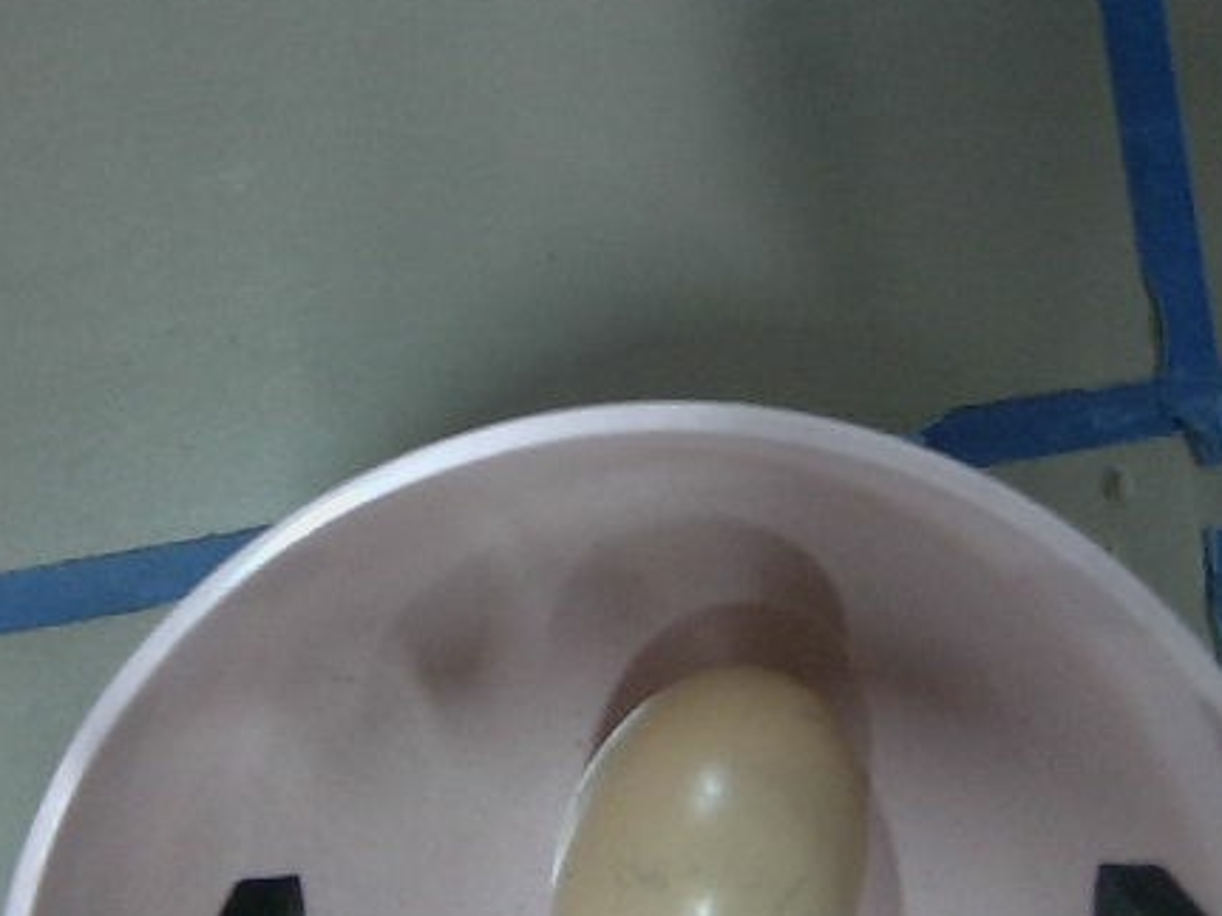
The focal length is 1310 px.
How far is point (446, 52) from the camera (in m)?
0.208
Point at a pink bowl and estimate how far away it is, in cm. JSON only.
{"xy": [370, 710], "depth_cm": 19.9}
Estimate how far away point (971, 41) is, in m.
0.206
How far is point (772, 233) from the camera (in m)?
0.209
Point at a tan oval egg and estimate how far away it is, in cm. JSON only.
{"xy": [710, 866], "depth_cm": 17.8}
